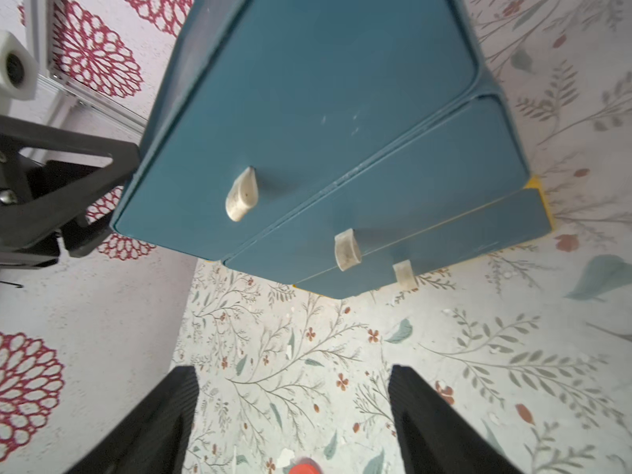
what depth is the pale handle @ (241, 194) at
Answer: 11.2 cm
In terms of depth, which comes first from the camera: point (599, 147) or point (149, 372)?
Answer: Point (599, 147)
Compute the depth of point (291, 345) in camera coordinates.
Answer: 33.7 cm
